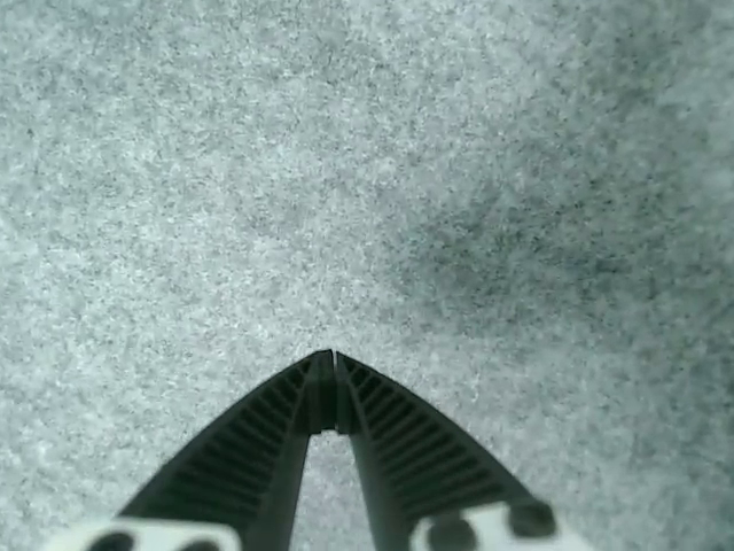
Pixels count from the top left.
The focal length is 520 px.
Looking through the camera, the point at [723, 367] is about 17.0 cm away.
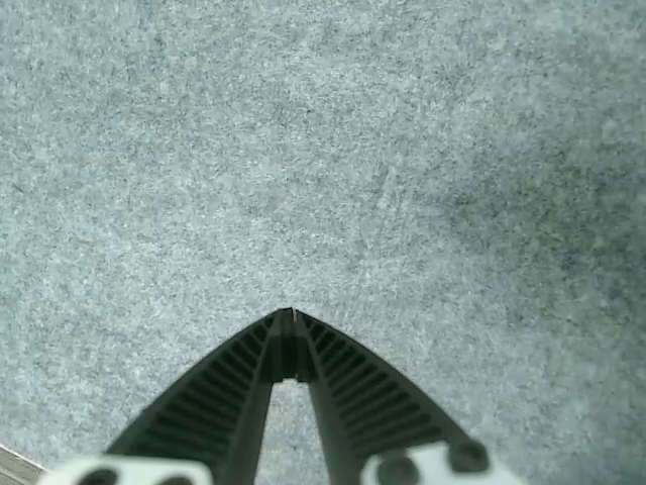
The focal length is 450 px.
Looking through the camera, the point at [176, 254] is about 26.8 cm away.
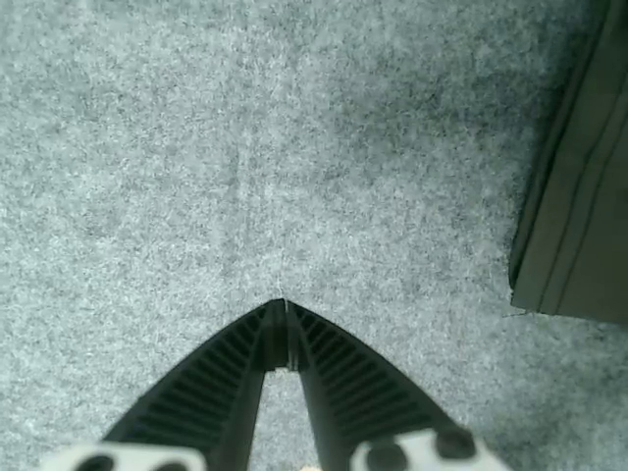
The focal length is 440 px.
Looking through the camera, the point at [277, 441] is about 23.2 cm away.
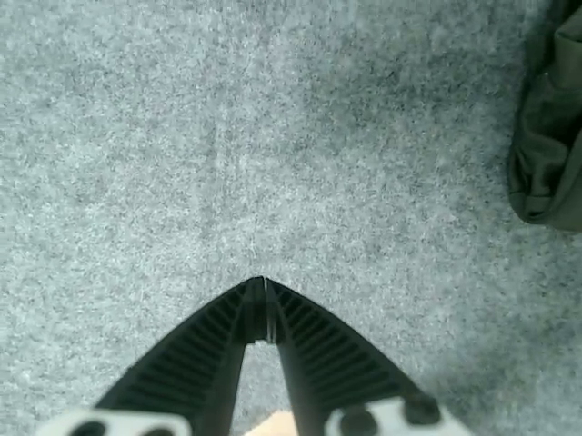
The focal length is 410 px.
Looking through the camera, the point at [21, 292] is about 22.6 cm away.
